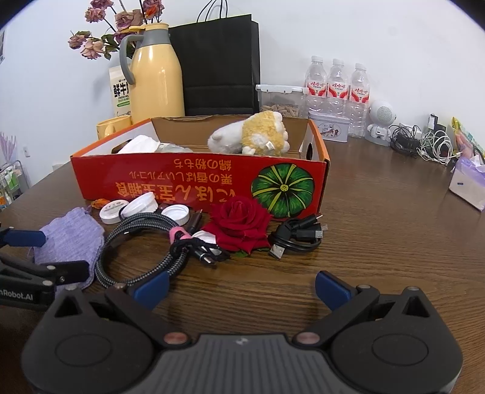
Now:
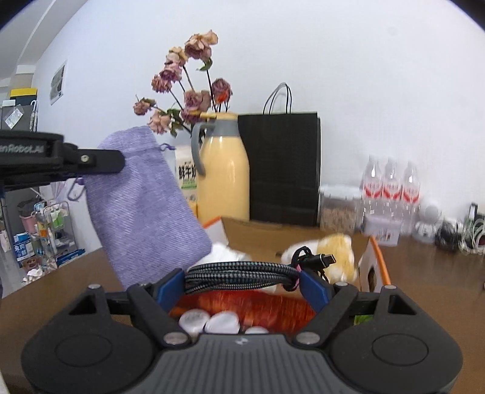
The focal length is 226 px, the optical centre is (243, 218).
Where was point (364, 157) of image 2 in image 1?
[307, 60]
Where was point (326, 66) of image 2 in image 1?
out of view
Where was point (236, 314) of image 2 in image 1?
[151, 192]
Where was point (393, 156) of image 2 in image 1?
[338, 58]
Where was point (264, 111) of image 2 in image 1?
[198, 21]
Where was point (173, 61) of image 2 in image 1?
out of view
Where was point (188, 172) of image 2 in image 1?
[123, 89]
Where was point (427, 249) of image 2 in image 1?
[382, 152]
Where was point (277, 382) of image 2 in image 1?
on the gripper
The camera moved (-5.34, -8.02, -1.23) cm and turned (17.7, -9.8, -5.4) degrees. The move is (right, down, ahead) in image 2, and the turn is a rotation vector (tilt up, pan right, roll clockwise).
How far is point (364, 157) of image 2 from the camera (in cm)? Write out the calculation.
Same point in image 1: (307, 60)
Lens distortion: too large to triangulate
Depth by eye: about 59.2 cm
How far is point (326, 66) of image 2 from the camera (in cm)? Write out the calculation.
Same point in image 1: out of view, so can't triangulate
Depth by eye: about 55.1 cm
